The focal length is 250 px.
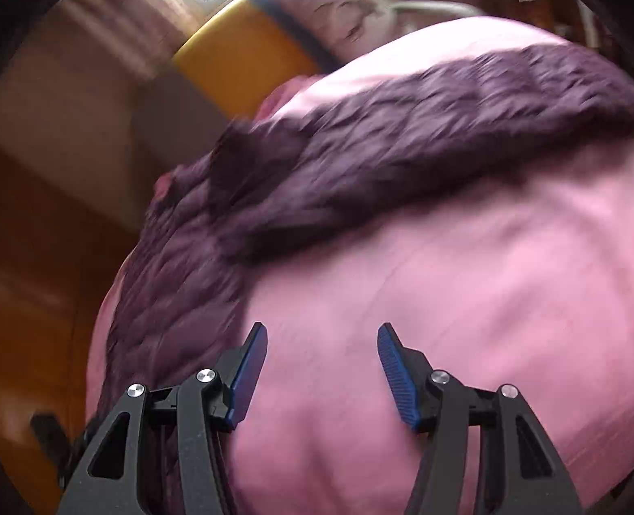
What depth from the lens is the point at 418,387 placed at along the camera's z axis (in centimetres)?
6.9

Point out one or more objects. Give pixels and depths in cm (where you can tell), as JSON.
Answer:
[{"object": "jacket", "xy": [361, 166]}, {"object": "yellow headboard panel", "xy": [239, 64], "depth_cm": 70.9}]

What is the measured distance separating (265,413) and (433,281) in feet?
0.495

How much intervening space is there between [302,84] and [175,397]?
0.927 meters

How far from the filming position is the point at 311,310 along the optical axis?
18.2 cm

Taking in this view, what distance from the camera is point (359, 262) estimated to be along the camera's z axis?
17.9 centimetres

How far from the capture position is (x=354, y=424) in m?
0.125

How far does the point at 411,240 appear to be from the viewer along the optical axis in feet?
0.534

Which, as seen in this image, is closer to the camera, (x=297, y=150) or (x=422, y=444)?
(x=422, y=444)

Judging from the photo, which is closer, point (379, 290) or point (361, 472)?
point (361, 472)

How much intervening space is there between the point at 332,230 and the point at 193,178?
26.7 cm

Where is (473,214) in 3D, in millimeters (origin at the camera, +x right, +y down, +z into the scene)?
(105, -30, 143)

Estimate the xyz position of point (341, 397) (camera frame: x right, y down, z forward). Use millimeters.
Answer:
(16, 87, 138)

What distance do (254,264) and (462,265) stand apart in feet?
0.589

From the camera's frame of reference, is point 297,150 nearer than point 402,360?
No

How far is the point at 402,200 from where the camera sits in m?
0.177

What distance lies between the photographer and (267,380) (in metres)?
0.173

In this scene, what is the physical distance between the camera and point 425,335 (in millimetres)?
130
